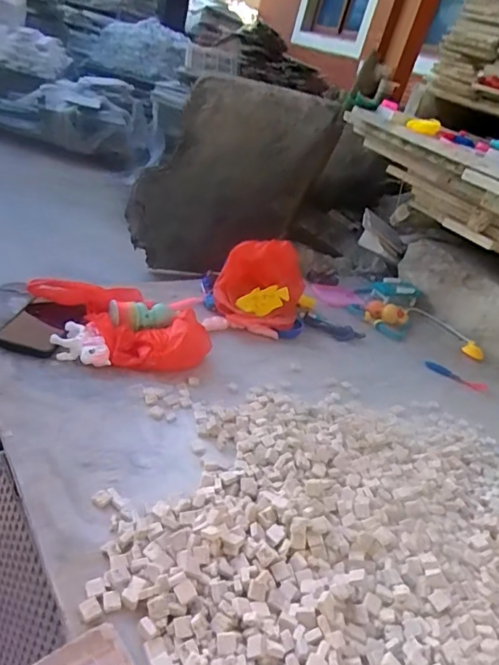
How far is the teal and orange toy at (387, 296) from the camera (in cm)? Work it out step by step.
Edge pixels: (355, 290), (409, 318)
Physical span ≈ 13.6 cm
Span in the image = sqrt((409 - 355)^2 + (318 - 290)^2) = 61 px
Focal length ≈ 520 px
Depth = focal length * physical span / span in the image = 520 * 13.6 / 61 = 115.9 cm
